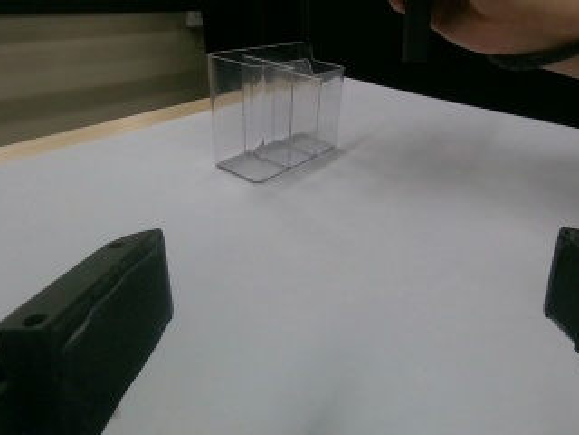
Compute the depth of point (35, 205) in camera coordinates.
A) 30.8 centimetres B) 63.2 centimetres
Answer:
A) 30.8 centimetres
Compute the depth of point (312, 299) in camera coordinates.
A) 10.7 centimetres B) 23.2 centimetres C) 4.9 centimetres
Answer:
B) 23.2 centimetres
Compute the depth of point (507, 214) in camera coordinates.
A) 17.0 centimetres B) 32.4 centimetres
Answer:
B) 32.4 centimetres
